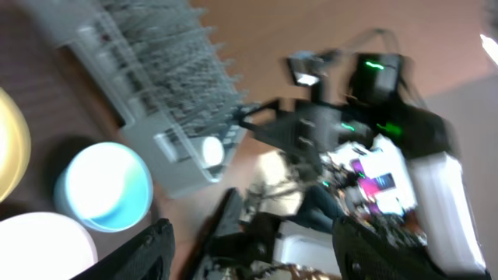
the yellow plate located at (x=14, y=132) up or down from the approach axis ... Down.
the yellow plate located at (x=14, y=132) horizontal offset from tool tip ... 267 mm left.
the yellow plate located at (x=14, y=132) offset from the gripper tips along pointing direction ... 186 mm.
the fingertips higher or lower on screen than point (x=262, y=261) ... Higher.
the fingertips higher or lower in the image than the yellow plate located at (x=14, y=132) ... Lower.
